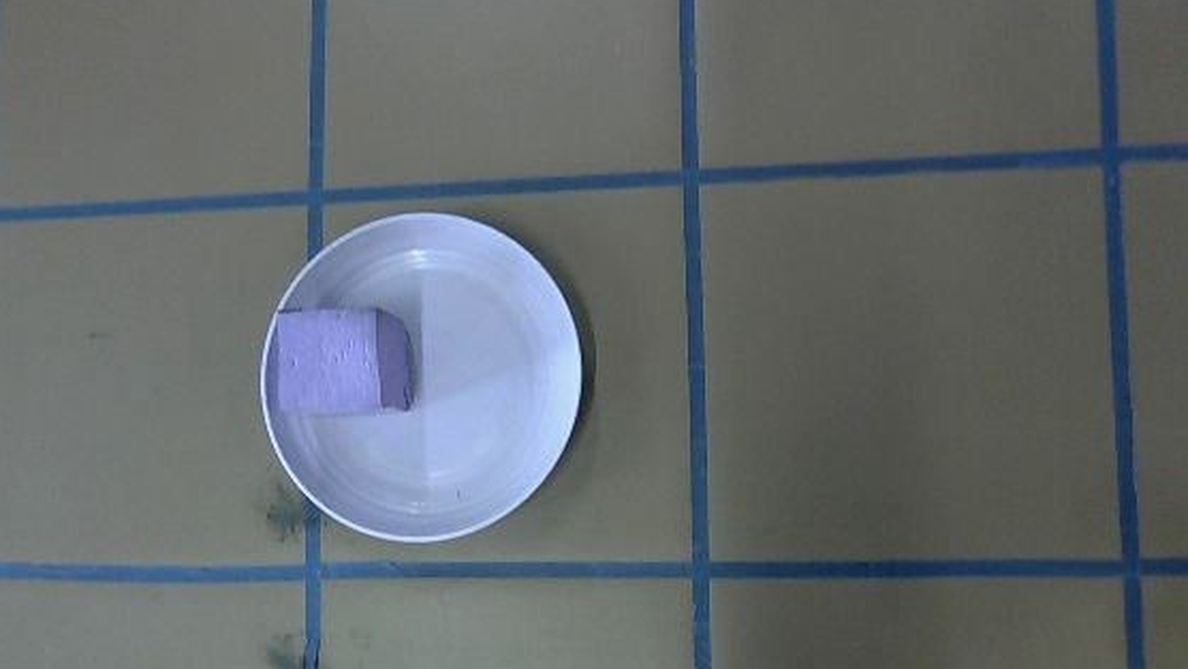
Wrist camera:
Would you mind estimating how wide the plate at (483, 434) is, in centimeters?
Close to 19.7 centimeters.

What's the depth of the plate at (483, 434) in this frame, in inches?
Maybe 24.0 inches.

